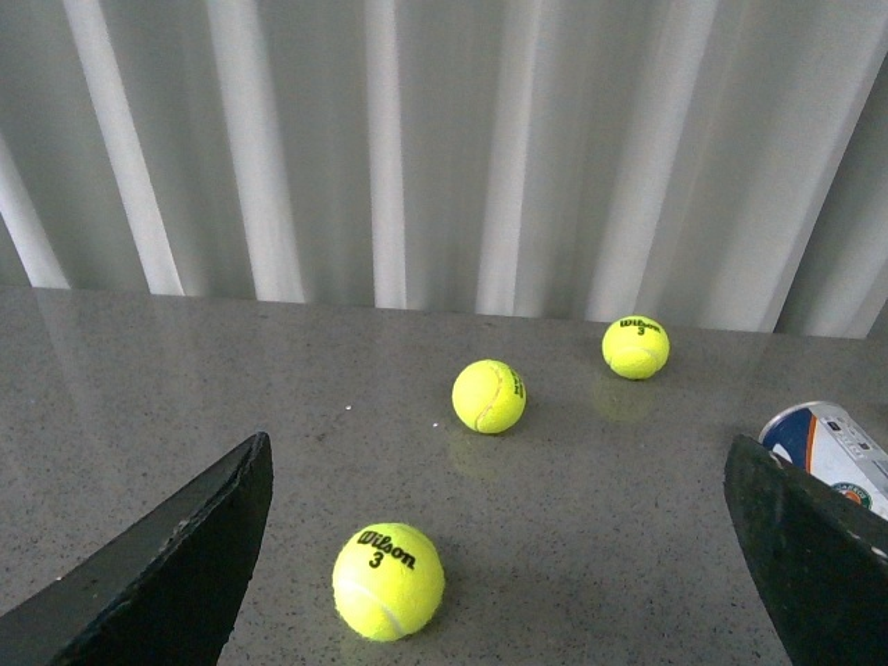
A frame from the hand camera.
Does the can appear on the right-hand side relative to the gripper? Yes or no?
Yes
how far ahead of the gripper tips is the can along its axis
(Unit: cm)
24
